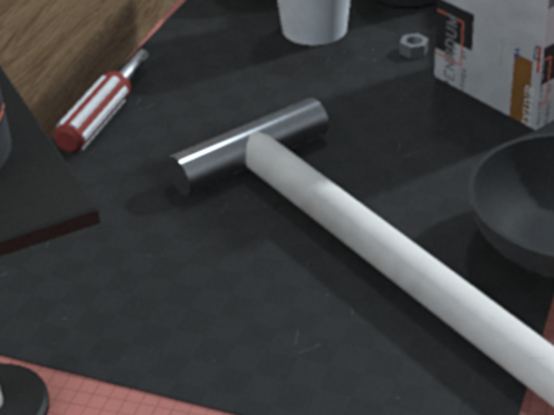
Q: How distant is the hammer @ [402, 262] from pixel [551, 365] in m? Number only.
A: 0.110
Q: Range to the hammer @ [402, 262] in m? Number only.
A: 0.651
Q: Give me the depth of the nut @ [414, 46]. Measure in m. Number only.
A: 0.870
